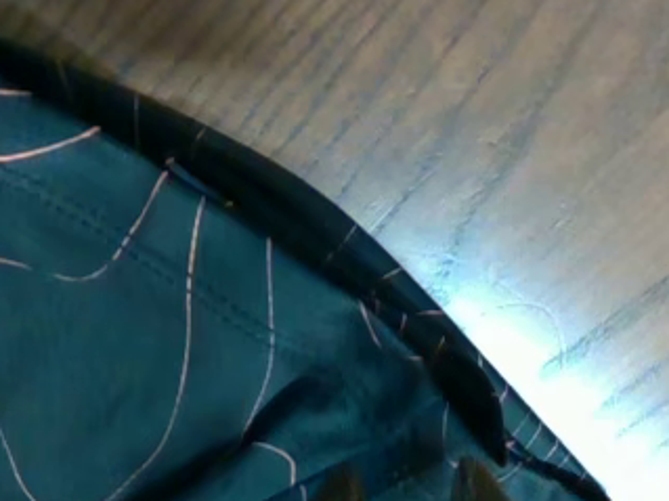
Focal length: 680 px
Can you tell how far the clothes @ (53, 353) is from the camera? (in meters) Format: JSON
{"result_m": 0.165}
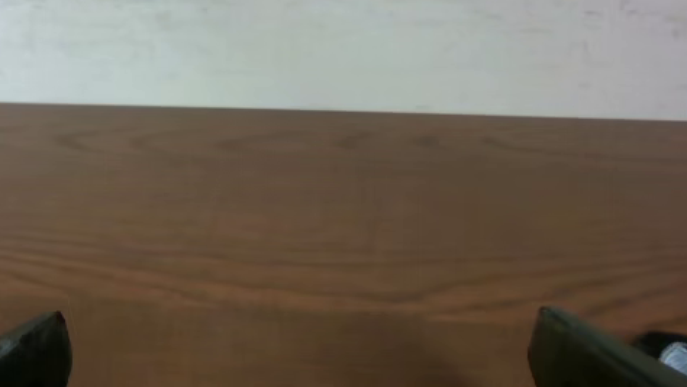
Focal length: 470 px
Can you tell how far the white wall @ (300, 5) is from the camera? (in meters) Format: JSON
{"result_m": 0.540}
